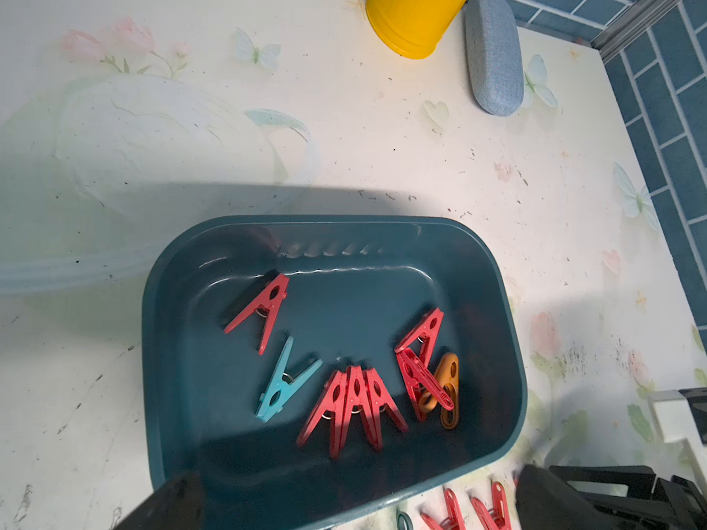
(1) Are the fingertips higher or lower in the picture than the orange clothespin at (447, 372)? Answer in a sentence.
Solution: The fingertips are lower in the picture.
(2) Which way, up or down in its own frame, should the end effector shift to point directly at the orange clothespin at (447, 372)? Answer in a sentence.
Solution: To aim directly at the orange clothespin at (447, 372), the end effector must shift, in its own frame, down.
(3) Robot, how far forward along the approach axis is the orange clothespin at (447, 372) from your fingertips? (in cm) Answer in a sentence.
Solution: Moving straight along its axis, the tool tip reaches the level of the orange clothespin at (447, 372) after 15.6 cm.
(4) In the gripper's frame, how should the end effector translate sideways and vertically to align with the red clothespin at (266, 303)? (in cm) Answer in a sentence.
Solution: In the gripper's own frame, pointing the fingers straight at the red clothespin at (266, 303) calls for a shift of 6.6 cm left and 3.6 cm down.
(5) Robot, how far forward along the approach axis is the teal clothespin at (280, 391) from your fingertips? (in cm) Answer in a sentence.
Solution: Moving straight along its axis, the tool tip reaches the level of the teal clothespin at (280, 391) after 11.3 cm.
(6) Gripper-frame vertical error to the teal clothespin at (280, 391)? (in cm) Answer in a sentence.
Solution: The TCP, moving up or down in gripper coordinates to center on the teal clothespin at (280, 391), needs to go 8.1 cm down.
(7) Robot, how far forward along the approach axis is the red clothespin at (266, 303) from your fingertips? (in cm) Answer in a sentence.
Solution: Moving straight along its axis, the tool tip reaches the level of the red clothespin at (266, 303) after 14.7 cm.
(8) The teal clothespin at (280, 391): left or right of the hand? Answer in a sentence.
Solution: Relative to the gripper, the teal clothespin at (280, 391) is on the left.
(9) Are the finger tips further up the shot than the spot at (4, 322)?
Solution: No.
